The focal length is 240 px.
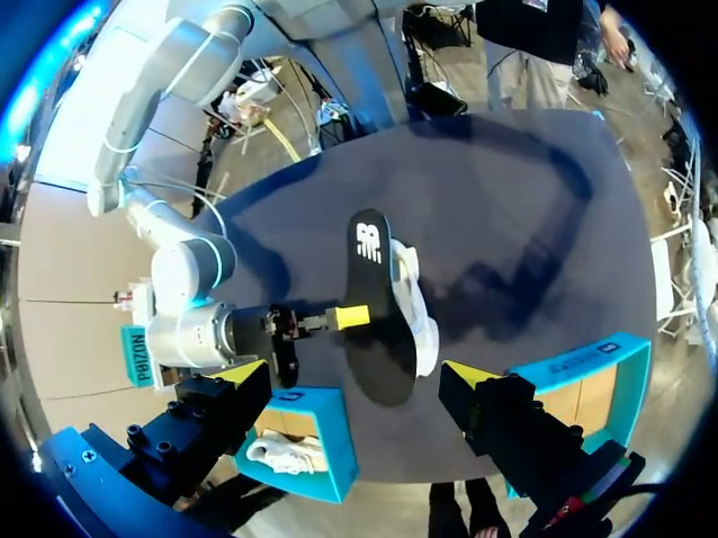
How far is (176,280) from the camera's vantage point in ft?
0.93

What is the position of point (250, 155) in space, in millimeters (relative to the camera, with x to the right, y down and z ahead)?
(-966, -1017, 1799)

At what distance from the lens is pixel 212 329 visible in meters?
0.27

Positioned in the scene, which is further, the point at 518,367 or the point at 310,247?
the point at 310,247

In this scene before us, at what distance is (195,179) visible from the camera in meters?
1.96

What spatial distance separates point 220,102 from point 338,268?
2529 mm

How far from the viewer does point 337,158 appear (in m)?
0.60

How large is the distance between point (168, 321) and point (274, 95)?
7.857 ft

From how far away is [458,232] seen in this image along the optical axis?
488 mm

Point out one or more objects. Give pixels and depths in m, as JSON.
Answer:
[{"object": "shoe", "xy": [415, 313], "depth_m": 0.410}, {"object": "insole", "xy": [376, 304], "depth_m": 0.289}]

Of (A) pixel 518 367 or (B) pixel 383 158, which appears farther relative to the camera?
(B) pixel 383 158

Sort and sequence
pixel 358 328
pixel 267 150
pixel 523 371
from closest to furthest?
pixel 358 328 < pixel 523 371 < pixel 267 150

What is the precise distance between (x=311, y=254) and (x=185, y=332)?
380 millimetres

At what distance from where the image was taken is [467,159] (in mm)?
489

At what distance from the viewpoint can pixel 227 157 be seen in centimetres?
192.7

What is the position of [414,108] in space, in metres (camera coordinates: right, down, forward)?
(0.279, -0.804, 0.973)

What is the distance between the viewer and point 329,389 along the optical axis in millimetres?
543

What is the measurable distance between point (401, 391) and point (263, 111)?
7.917ft
